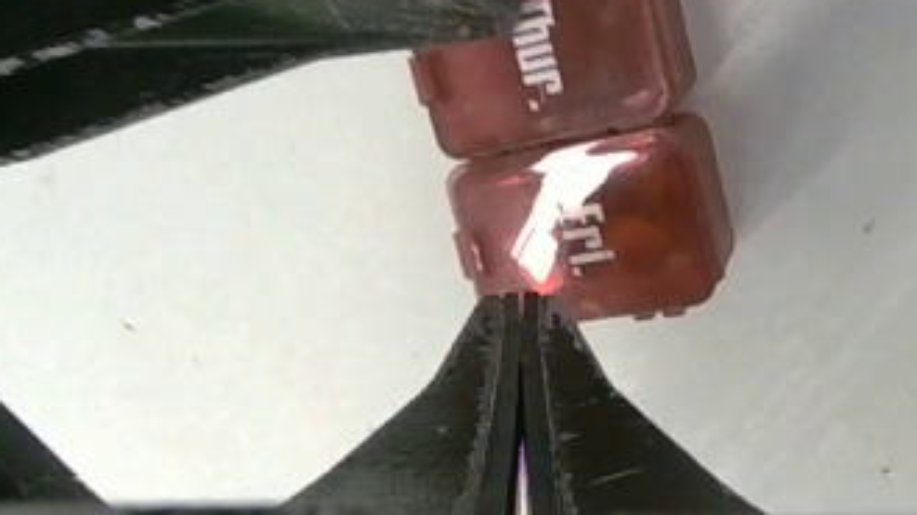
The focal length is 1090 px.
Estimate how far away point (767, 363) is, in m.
0.185
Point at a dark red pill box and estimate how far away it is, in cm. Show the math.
Location: (609, 224)
Opposite edges: (574, 144), (612, 315)
Span in the image = √((612 − 574)² + (315 − 144)²) = 175 px
Real span ≈ 2.7 cm
Distance from the camera = focal length × real span ÷ span in the image = 1090 × 2.7 ÷ 175 = 16.8 cm
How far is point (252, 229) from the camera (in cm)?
21.7
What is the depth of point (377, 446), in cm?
9.2
